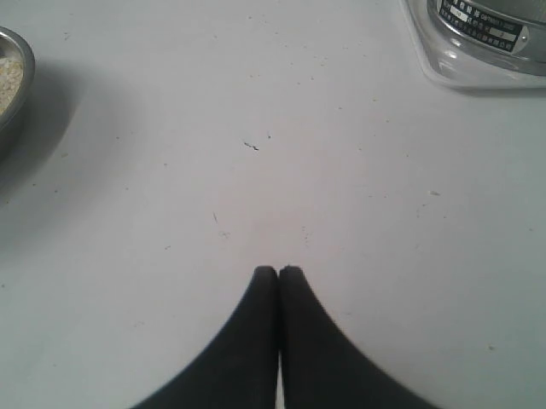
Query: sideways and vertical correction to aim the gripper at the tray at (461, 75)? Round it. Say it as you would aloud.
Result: Six inches to the right, one inch up
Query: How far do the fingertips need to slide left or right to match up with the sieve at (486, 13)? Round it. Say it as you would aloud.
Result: Seven inches to the right
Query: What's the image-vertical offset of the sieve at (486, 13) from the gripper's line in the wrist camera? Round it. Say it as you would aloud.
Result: Three inches up
